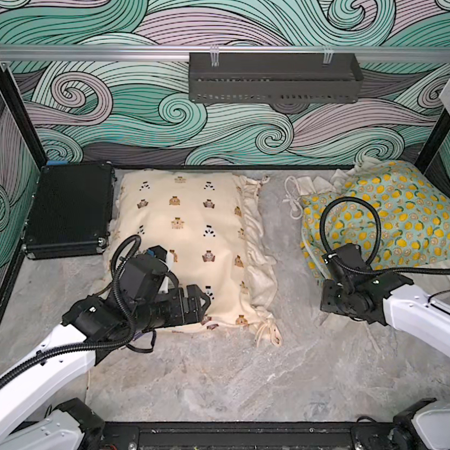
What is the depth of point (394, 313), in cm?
59.2
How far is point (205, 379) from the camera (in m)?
0.834
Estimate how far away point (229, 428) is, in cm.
78.0
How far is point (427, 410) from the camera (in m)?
0.631
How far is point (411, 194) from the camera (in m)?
1.021
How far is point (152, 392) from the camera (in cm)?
81.8
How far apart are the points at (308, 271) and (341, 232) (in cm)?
14.8
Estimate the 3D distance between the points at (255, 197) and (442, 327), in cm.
66.9
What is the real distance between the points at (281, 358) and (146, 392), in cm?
29.7
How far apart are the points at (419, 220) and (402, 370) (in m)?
0.359
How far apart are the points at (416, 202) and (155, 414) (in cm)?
79.1
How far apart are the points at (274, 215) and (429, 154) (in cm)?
52.7
